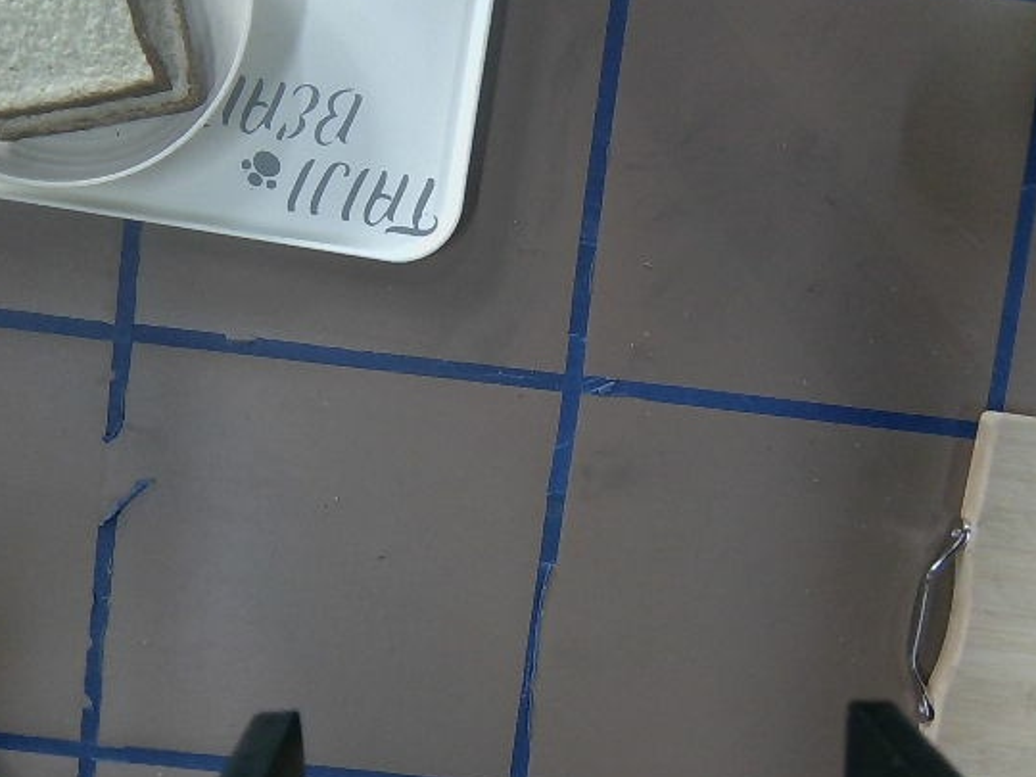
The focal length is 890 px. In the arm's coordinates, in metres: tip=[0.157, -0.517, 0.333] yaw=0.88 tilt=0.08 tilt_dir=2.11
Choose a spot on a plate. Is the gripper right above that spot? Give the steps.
Plate: at (41, 165)
Where the gripper would land: (510, 490)
Offset right in the image: about -0.244 m
Offset up in the image: about 0.179 m
Image right, in the arm's axes = (cos(yaw), sin(yaw)) = (cos(0.88), sin(0.88)) = (0.637, 0.771)
Image up, in the arm's axes = (-sin(yaw), cos(yaw)) = (-0.771, 0.637)
Move = offset right * image right + offset up * image up = -0.244 * (0.637, 0.771) + 0.179 * (-0.771, 0.637) = (-0.293, -0.074) m
Goal = tip + move = (0.157, -0.517) + (-0.293, -0.074) = (-0.136, -0.591) m
Distance to move = sqrt((-0.293)^2 + (-0.074)^2) = 0.302 m
Lined up (within 0.02 m)? 0.302 >= 0.02, so no
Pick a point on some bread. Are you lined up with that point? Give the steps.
Bread: at (27, 29)
Where the gripper would land: (510, 490)
Offset right in the image: about -0.226 m
Offset up in the image: about 0.232 m
Image right, in the arm's axes = (cos(yaw), sin(yaw)) = (cos(0.88), sin(0.88)) = (0.637, 0.771)
Image up, in the arm's axes = (-sin(yaw), cos(yaw)) = (-0.771, 0.637)
Move = offset right * image right + offset up * image up = -0.226 * (0.637, 0.771) + 0.232 * (-0.771, 0.637) = (-0.323, -0.026) m
Goal = tip + move = (0.157, -0.517) + (-0.323, -0.026) = (-0.166, -0.543) m
Distance to move = sqrt((-0.323)^2 + (-0.026)^2) = 0.324 m
Lined up (within 0.02 m)? 0.324 >= 0.02, so no
